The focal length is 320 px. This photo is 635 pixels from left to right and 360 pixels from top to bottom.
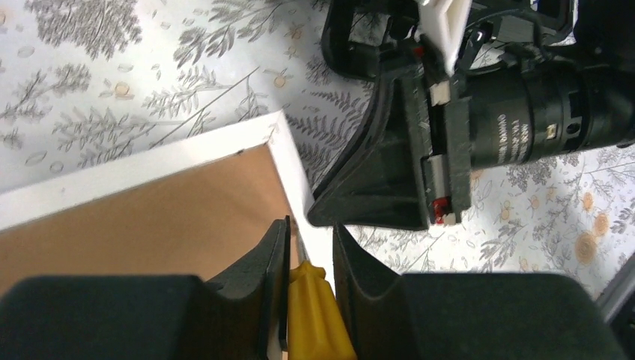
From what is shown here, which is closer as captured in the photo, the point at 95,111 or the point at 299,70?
the point at 95,111

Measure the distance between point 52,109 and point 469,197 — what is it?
252mm

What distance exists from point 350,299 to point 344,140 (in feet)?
0.630

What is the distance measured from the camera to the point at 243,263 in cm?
9.2

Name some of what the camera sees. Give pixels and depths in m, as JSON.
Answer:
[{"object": "yellow-handled screwdriver", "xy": [311, 304], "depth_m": 0.094}]

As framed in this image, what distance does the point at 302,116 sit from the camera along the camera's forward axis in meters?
0.254

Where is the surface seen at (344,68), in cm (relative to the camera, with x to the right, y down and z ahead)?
(2.0, -9.0, 25.3)

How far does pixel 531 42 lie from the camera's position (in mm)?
304

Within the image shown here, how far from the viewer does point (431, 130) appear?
16.3 centimetres

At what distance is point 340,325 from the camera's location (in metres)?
0.089

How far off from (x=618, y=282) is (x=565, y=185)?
16.3 centimetres

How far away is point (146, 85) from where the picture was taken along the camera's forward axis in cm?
21.4

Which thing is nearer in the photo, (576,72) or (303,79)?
(576,72)

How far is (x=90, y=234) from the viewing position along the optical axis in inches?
7.26

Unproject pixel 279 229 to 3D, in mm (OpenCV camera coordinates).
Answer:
(-15, 18, 126)

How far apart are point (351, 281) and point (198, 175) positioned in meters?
0.153

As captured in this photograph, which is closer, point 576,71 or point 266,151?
point 576,71

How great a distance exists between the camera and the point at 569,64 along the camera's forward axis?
15.3 cm
